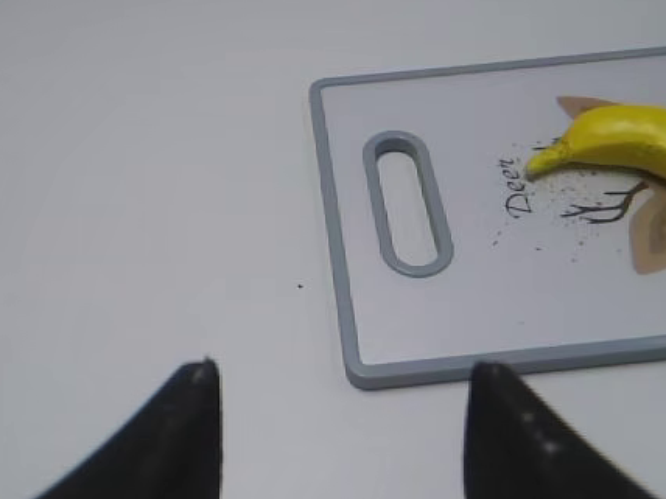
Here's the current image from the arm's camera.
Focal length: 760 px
Which half of the picture (right or left) would you mask so that the part of the board near x=576, y=269 stays visible? Left
Is the claim 'the board near x=576, y=269 is not on the left side of the photo' correct? Yes
